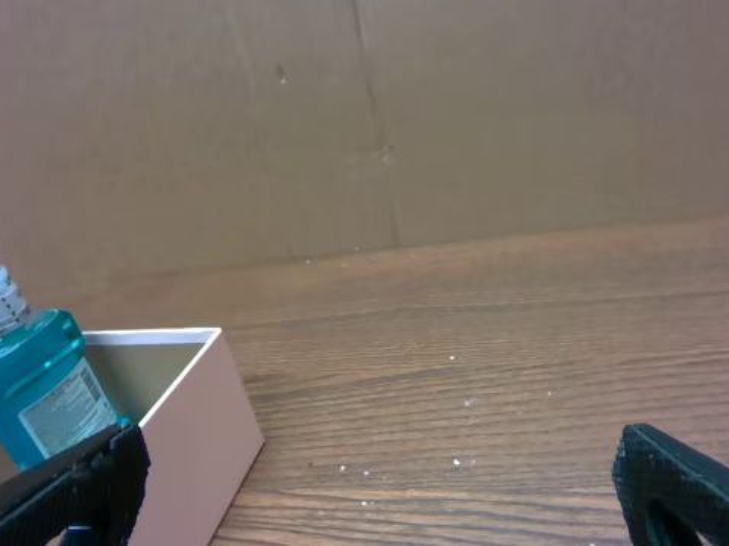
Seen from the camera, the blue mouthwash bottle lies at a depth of 29.0 cm.
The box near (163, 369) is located 30.1 cm from the end effector's fingertips.
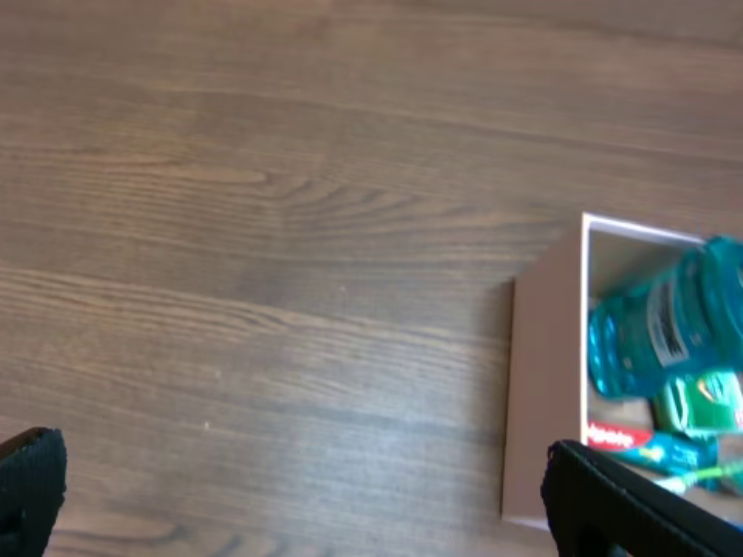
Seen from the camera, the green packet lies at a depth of 34.7 cm.
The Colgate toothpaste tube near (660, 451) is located 36.3 cm from the end effector's fingertips.
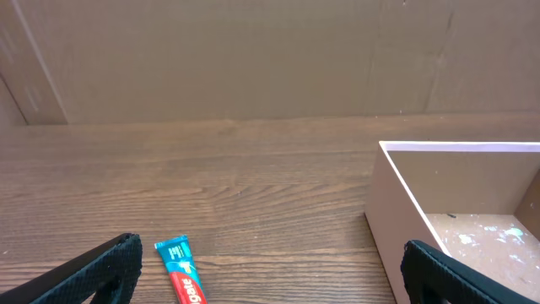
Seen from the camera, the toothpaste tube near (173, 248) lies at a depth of 29.1 cm.
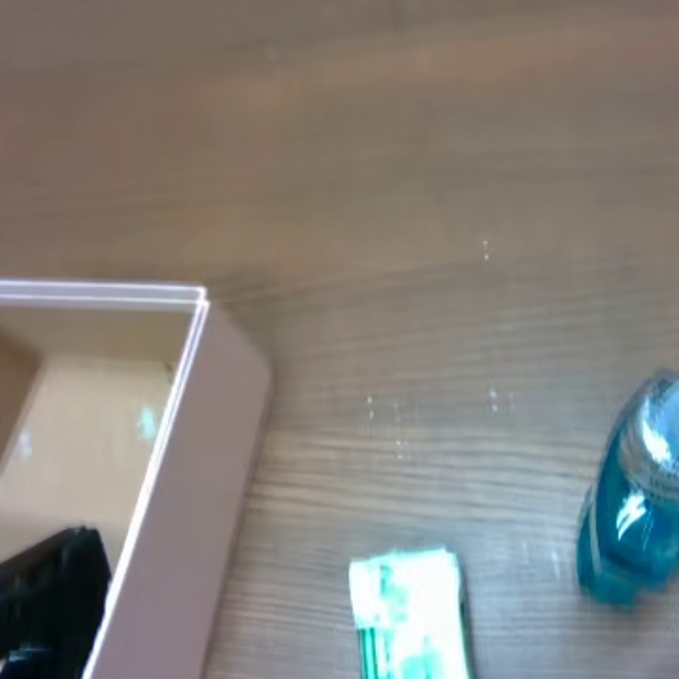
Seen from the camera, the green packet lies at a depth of 30.3 cm.
